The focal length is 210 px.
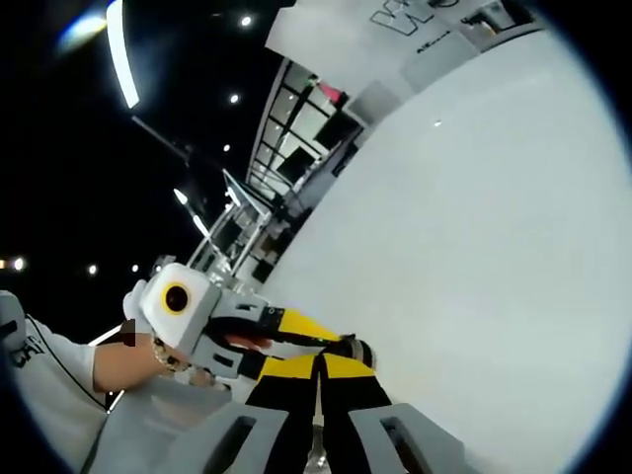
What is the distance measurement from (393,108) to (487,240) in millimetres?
1741

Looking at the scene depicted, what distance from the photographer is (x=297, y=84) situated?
260.6cm

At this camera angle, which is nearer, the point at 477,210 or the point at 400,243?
the point at 477,210

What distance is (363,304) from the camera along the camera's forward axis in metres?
0.181

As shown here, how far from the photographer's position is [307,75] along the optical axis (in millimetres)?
2395

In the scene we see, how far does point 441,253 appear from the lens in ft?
0.454

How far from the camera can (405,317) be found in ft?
0.434

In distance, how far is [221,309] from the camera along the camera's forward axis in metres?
0.178

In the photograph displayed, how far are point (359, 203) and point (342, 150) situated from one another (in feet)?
6.408

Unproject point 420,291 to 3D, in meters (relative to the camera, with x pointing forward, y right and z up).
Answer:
(0.135, 0.073, -0.028)

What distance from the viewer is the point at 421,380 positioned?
3.55 inches

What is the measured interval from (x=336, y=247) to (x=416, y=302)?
0.664ft

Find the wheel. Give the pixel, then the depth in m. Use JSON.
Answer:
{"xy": [362, 353], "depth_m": 0.120}

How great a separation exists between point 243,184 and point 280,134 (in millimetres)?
3873

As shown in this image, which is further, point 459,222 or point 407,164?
point 407,164

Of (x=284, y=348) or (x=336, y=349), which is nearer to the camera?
(x=336, y=349)

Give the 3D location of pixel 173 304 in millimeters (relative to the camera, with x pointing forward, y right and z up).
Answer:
(139, -120, -43)

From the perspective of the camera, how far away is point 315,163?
108.63 inches
